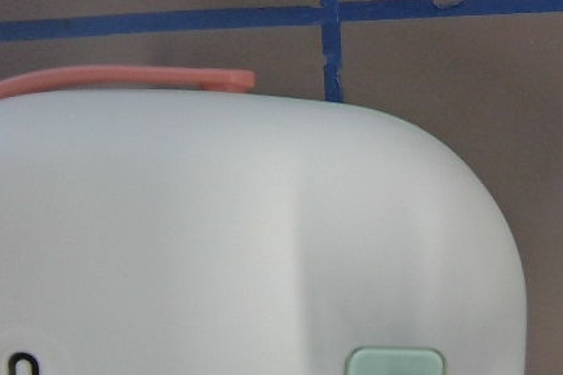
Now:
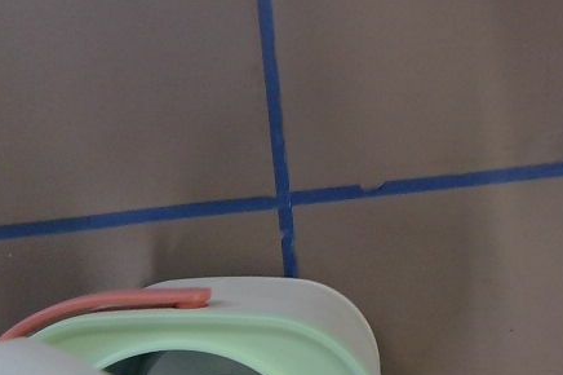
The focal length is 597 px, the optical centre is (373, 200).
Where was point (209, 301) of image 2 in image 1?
[250, 94]
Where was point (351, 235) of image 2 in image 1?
[417, 67]
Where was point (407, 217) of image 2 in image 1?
[492, 47]
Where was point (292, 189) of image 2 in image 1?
out of view
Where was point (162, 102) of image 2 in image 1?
out of view
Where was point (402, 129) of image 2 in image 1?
out of view
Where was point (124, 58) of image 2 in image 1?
out of view
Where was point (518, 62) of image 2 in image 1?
out of view
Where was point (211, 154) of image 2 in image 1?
out of view
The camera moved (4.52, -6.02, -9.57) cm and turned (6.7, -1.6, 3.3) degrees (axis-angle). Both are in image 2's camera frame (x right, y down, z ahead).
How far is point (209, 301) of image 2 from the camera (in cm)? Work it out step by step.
Same point in image 1: (250, 94)
Lens distortion: small
Without the rotation = (250, 94) rotated by (-6.7, 1.6, -3.3) degrees = (265, 172)
Parallax in y = 172 - 301 = -129 px
Pixels from centre = 172 - 200 = -28 px
Depth = (focal length * move down - pixels from centre * move ahead) / parallax = (597 * (-6.02) - (-28) * (-9.57)) / (-129) = (-3593.94 - 267.96) / (-129) = -3861.9 / (-129) = 29.9 cm
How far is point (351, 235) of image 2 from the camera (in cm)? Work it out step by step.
Same point in image 1: (417, 67)
Lens distortion: small
Without the rotation = (417, 67) rotated by (-6.7, 1.6, -3.3) degrees = (427, 136)
Parallax in y = 136 - 235 = -99 px
Pixels from centre = 136 - 200 = -64 px
Depth = (focal length * move down - pixels from centre * move ahead) / parallax = (597 * (-6.02) - (-64) * (-9.57)) / (-99) = (-3593.94 - 612.48) / (-99) = -4206.42 / (-99) = 42.5 cm
